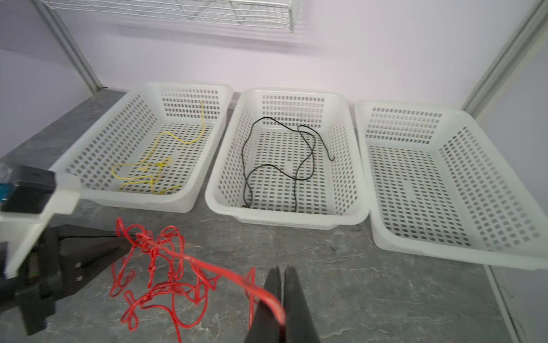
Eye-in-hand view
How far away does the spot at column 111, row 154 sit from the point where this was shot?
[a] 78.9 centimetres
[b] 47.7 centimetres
[b]
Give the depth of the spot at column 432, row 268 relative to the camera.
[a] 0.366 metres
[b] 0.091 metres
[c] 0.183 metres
[a]
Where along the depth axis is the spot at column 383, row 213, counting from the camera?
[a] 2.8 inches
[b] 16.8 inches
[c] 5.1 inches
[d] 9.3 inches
[b]
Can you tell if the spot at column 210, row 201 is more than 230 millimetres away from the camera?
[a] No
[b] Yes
[b]
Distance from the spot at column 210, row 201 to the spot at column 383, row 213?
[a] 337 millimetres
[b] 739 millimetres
[a]
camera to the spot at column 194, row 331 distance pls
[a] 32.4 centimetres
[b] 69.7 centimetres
[a]
